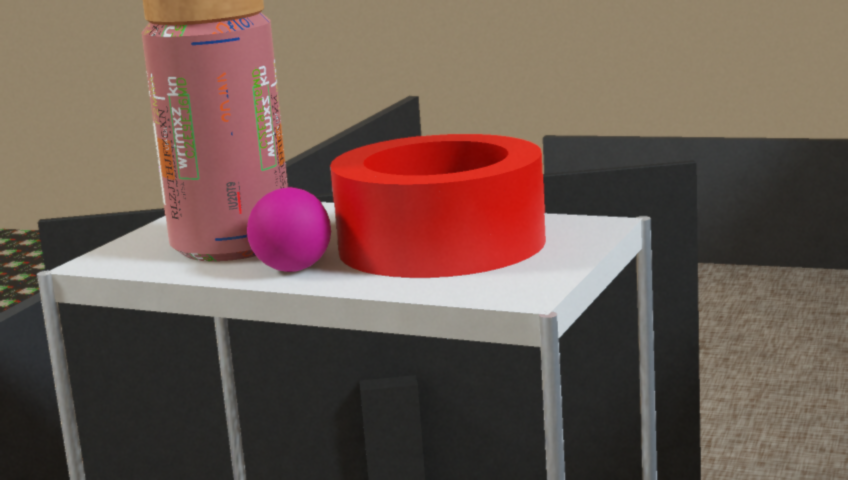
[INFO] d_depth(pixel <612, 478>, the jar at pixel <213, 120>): 0.68 m.
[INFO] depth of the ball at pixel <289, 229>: 0.67 m.
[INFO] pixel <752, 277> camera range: 2.39 m.
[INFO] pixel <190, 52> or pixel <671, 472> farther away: Pixel <671, 472>.
